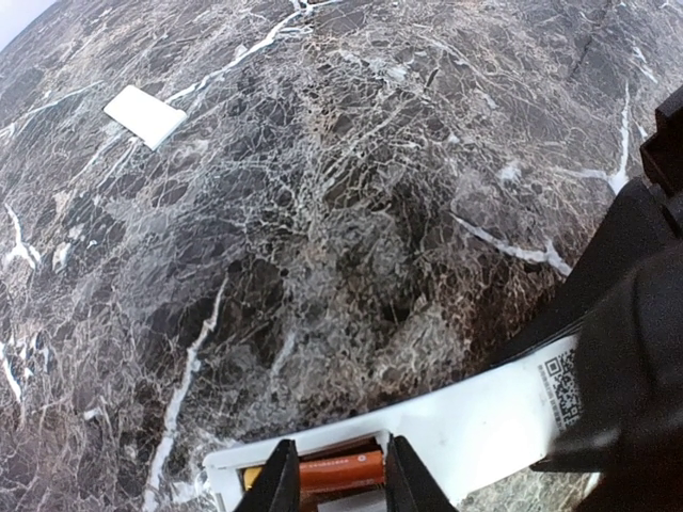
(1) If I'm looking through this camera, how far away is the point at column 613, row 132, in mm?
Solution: Somewhere near 159 millimetres.
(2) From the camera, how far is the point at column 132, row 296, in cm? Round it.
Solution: 14 centimetres.
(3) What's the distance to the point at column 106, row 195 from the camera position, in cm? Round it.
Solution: Its depth is about 16 centimetres.
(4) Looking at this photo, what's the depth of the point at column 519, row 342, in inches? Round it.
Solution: Roughly 4 inches from the viewpoint.
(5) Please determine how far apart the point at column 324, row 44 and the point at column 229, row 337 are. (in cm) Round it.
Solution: Roughly 17 centimetres in a straight line.
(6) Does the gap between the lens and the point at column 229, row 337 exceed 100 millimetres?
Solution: yes
